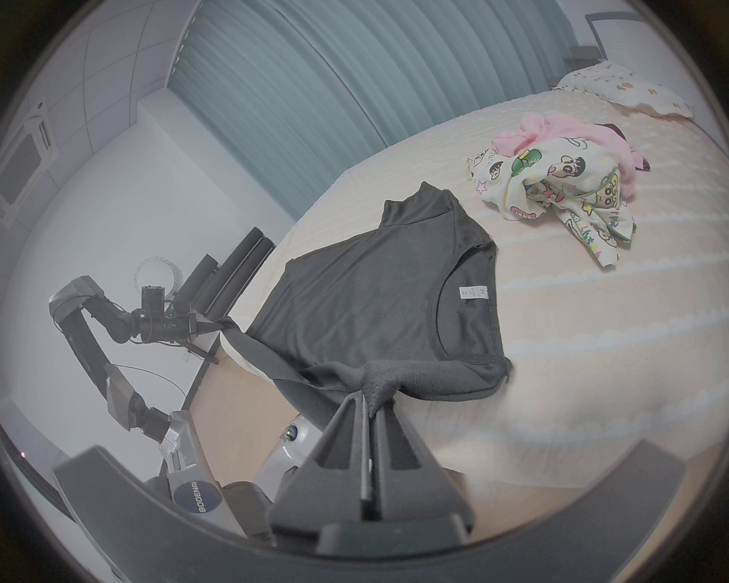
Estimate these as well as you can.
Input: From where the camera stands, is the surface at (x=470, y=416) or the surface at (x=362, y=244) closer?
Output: the surface at (x=470, y=416)
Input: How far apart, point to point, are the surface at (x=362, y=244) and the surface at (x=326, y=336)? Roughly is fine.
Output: ~23 centimeters
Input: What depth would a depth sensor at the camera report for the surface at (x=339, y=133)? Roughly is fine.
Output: ~144 centimeters
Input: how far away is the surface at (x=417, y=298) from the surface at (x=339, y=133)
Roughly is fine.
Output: ~186 centimeters
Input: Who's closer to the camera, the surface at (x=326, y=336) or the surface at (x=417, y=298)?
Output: the surface at (x=417, y=298)
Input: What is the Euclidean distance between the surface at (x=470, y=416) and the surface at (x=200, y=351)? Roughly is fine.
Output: ~260 centimeters
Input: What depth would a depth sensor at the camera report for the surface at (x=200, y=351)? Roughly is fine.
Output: ~177 centimeters
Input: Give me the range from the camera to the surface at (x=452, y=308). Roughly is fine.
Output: ~22 centimeters
